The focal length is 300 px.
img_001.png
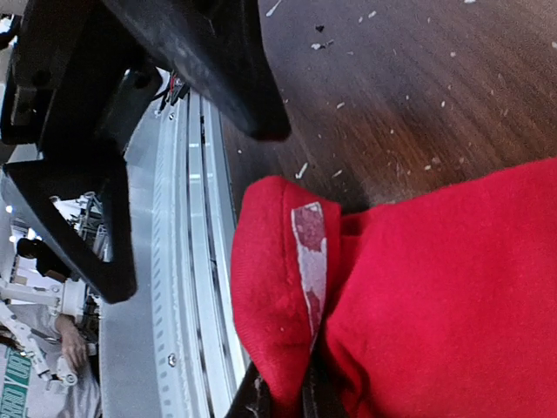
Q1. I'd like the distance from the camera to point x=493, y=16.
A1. Roughly 2.7 in.

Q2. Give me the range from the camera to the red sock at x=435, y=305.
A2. Roughly 2.4 in.

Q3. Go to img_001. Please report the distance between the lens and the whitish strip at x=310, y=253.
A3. Roughly 3.2 in.

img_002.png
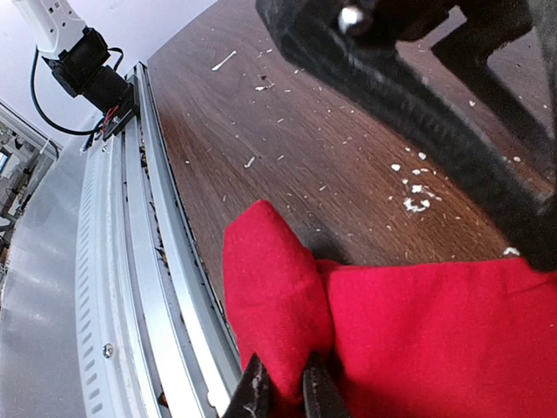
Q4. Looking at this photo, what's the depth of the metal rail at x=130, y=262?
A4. Roughly 7.6 in.

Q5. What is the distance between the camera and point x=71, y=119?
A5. Roughly 21.9 in.

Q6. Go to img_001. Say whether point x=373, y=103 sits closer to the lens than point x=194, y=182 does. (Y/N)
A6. Y.

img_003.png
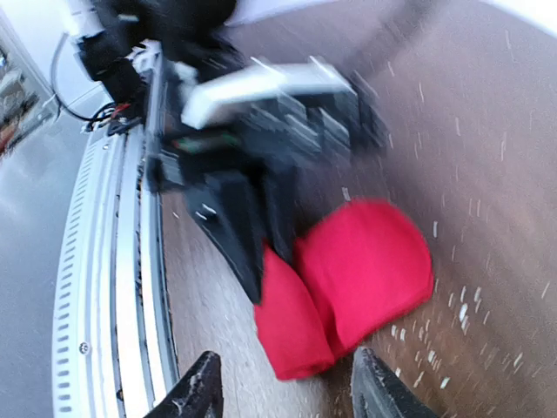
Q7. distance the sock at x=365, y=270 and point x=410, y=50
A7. Roughly 11.9 in.

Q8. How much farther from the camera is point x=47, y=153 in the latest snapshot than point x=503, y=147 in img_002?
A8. 13.8 in.

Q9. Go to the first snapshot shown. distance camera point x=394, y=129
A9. Roughly 3.7 in.

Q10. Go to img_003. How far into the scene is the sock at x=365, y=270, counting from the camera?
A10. Roughly 6.8 in.

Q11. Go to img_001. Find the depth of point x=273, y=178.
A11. Roughly 3.6 in.

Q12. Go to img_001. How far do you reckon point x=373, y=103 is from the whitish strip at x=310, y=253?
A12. Roughly 2.5 in.

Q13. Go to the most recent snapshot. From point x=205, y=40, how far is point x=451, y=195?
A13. Roughly 7.7 in.

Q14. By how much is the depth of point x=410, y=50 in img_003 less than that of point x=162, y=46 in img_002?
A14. 8.2 in.

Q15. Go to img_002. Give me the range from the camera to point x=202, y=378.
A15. Roughly 4.7 in.

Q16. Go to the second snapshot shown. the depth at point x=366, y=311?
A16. Roughly 3.5 in.

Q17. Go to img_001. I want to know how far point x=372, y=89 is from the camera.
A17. Roughly 4.1 in.

